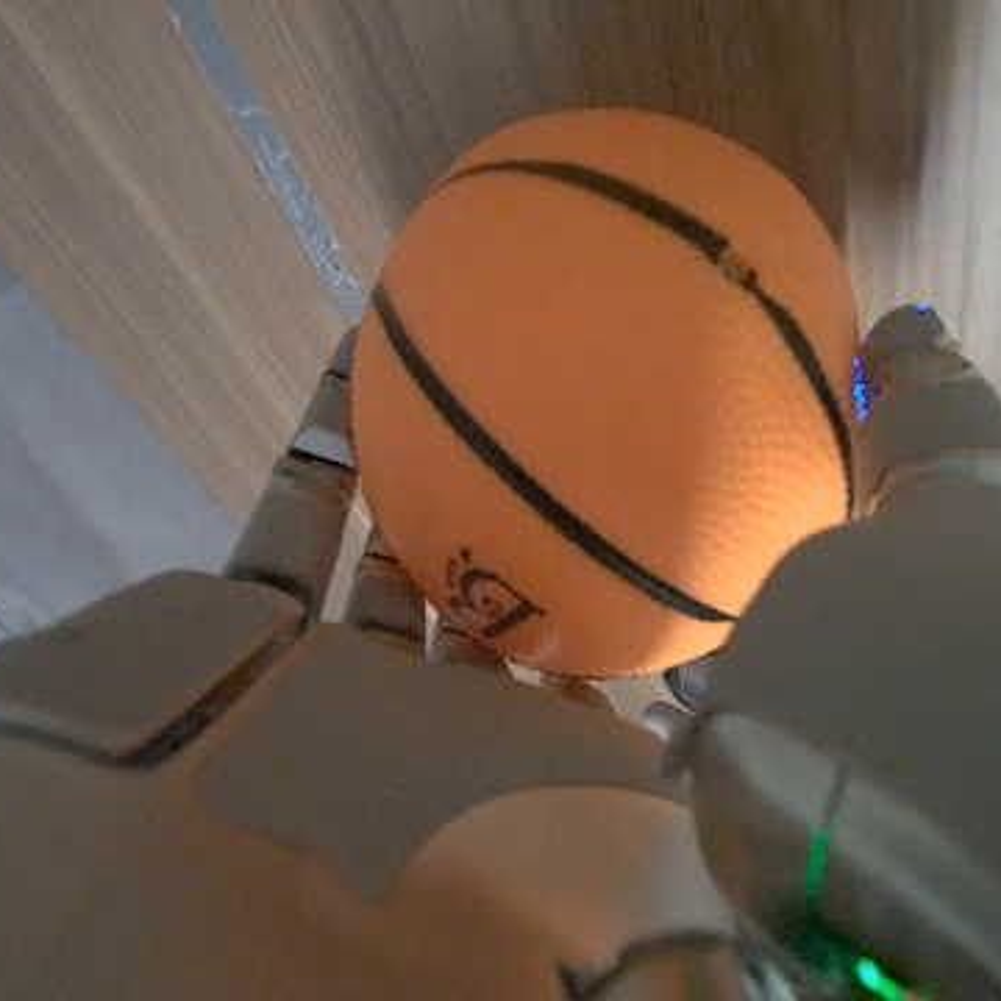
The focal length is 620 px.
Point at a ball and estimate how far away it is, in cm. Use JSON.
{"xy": [610, 418], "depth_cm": 9.7}
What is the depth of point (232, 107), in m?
0.205
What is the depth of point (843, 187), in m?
0.142
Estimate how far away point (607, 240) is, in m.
0.096
